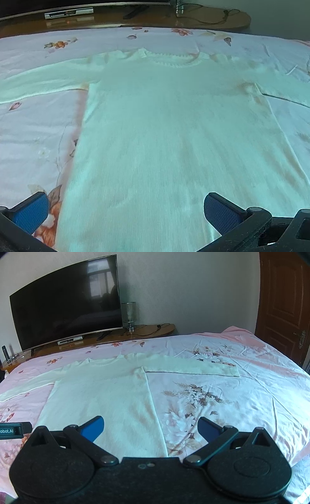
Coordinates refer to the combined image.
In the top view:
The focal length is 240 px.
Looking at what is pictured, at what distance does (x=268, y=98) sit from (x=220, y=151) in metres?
0.224

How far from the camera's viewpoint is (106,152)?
34.6 cm

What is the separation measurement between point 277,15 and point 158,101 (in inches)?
56.20

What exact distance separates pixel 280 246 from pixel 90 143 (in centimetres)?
32.6

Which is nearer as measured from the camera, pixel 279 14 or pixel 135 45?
pixel 135 45

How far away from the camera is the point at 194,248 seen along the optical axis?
24.5 centimetres

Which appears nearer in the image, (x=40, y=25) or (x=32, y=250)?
(x=32, y=250)

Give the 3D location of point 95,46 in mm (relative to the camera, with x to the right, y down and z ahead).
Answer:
(-166, -229, 637)

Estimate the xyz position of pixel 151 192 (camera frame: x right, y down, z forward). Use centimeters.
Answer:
(-0.4, 8.6, 30.0)

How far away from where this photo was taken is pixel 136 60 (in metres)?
0.569

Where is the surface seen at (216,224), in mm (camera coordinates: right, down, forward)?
(35, 54, 122)

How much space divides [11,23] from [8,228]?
1.493m

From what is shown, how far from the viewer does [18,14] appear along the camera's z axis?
106.9 centimetres

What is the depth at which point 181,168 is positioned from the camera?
1.089 feet

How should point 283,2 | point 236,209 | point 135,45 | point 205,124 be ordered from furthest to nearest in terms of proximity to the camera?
point 283,2 > point 135,45 > point 205,124 > point 236,209

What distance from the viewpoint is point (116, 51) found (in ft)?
1.954

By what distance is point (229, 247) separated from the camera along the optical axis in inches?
2.76

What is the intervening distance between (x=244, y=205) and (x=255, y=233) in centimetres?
23.3

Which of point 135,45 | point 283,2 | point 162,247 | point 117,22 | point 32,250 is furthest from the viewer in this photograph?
point 283,2

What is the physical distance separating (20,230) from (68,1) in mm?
1283

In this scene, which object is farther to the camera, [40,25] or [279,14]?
[279,14]

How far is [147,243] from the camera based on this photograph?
0.248 metres

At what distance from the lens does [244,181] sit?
1.047 feet
